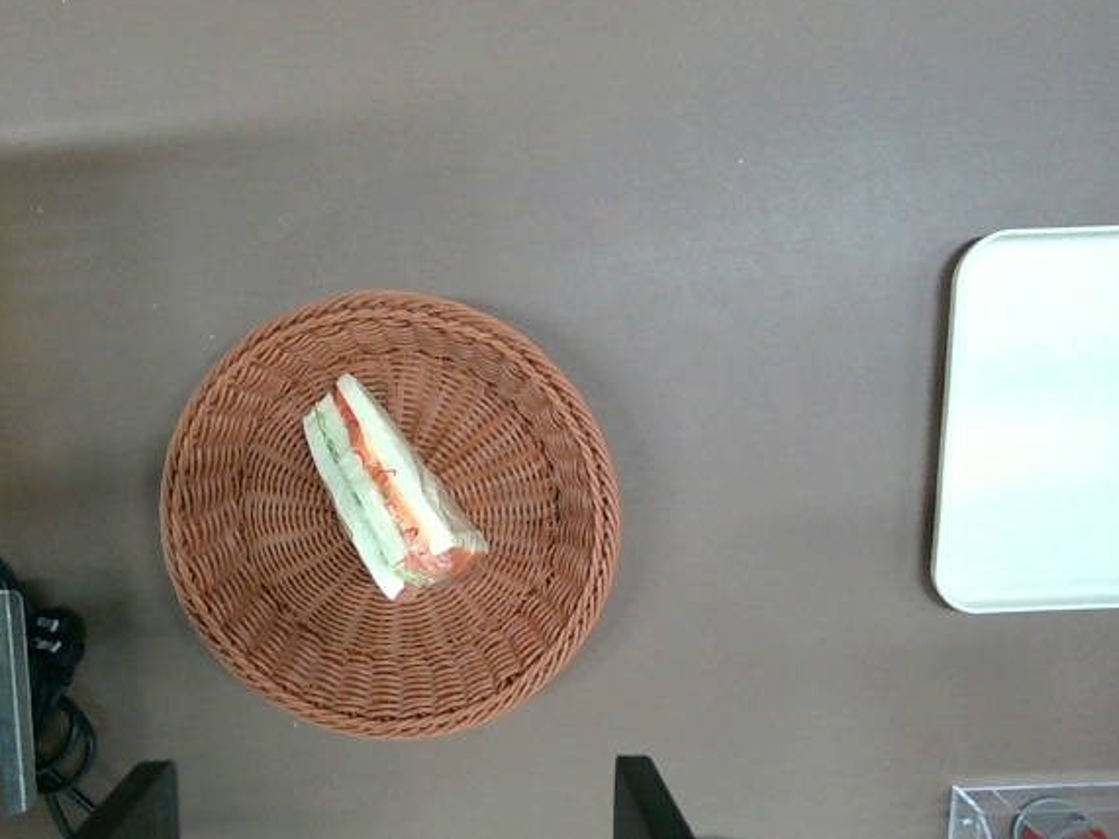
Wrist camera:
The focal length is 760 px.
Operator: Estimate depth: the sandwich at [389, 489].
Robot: 43.3 cm
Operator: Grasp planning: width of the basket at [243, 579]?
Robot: 28.9 cm
